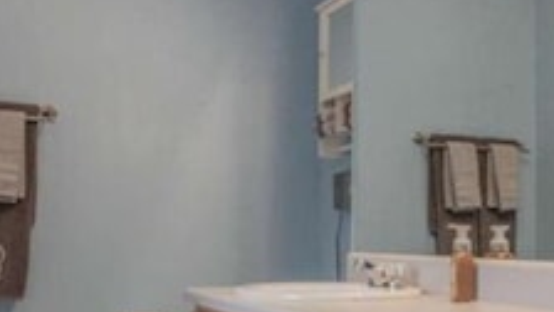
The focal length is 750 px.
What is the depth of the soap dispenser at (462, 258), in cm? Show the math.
Edges: (463, 224), (463, 303)
Actual size: about 18.2 cm
Size in the image = 303 - 224 = 79 px
Depth = focal length * actual size / size in the image = 750 * 18.2 / 79 = 172.8 cm
